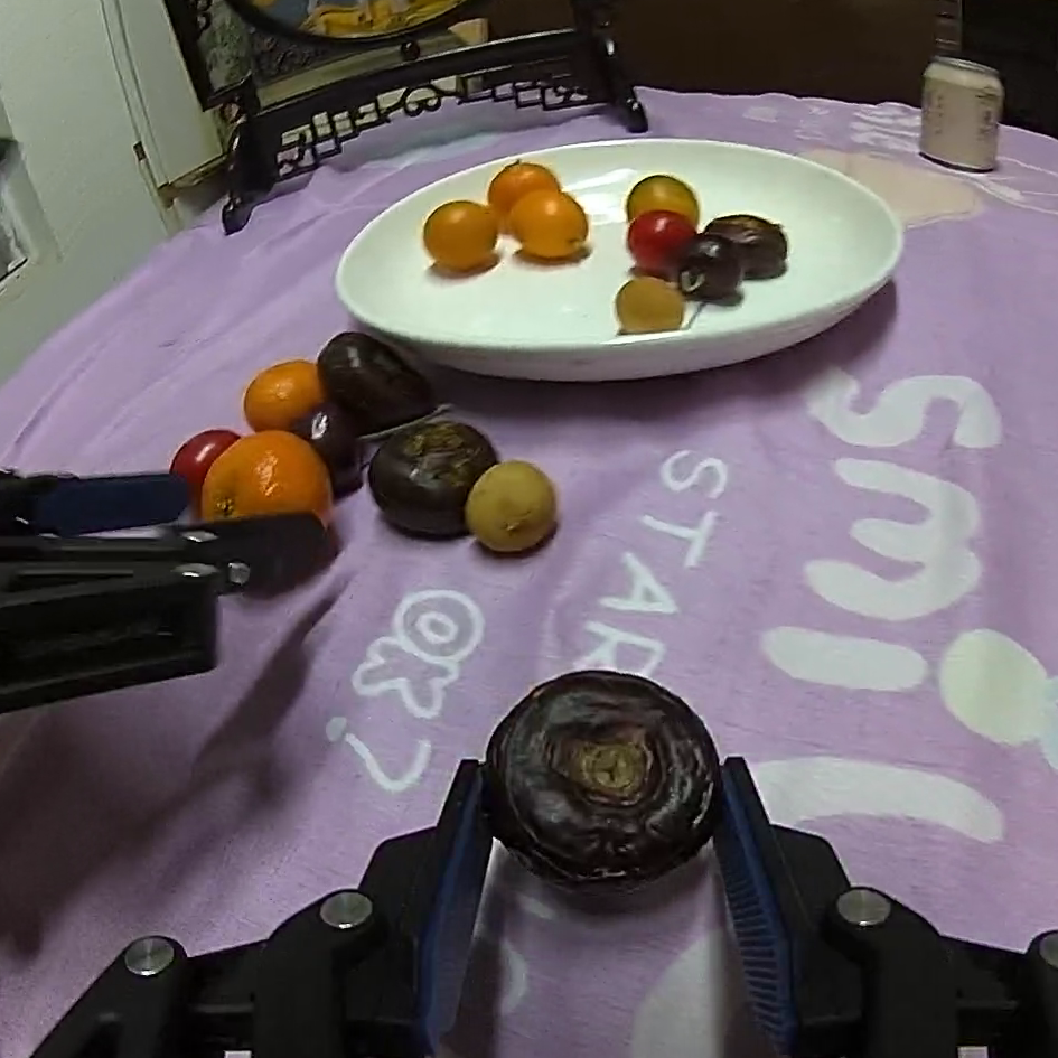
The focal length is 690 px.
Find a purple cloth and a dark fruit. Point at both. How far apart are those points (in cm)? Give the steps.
Purple cloth: pixel (1037, 604), depth: about 16.3 cm
Dark fruit: pixel (601, 770), depth: about 11.1 cm
Gap across the image: about 12.2 cm
Depth gap = 16.3 - 11.1 = 5.2 cm
Total distance = sqrt(gap across the image^2 + depth gap^2) = sqrt(12.2^2 + 5.2^2) = 13.3 cm
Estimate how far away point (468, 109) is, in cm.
51.8
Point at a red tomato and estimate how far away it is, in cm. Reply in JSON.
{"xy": [657, 234], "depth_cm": 26.3}
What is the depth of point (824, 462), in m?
0.21
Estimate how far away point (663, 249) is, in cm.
26.4
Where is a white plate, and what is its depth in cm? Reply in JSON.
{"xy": [520, 320], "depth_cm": 27.1}
